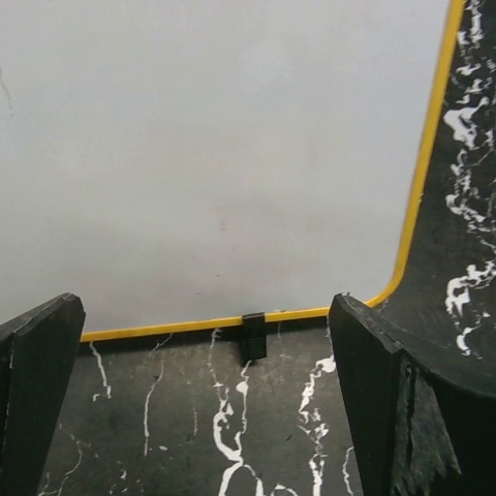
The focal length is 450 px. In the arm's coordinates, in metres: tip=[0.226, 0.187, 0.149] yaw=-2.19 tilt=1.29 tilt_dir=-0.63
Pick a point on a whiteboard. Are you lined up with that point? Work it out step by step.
Whiteboard: at (143, 155)
Going straight down, the gripper lands at: (202, 371)
Offset right in the picture: about -0.029 m
Offset up in the picture: about 0.079 m
Picture right, in the arm's axes = (cos(yaw), sin(yaw)) = (cos(-2.19), sin(-2.19)) = (-0.580, -0.814)
Picture up, in the arm's axes = (-sin(yaw), cos(yaw)) = (0.814, -0.580)
Move = offset right * picture right + offset up * picture up = -0.029 * (-0.580, -0.814) + 0.079 * (0.814, -0.580) = (0.081, -0.022) m
New position = tip + move = (0.226, 0.187) + (0.081, -0.022) = (0.307, 0.165) m
Distance to move = sqrt(0.081^2 + (-0.022)^2) = 0.084 m
Lined up (within 0.02 m)? 0.084 >= 0.02, so no
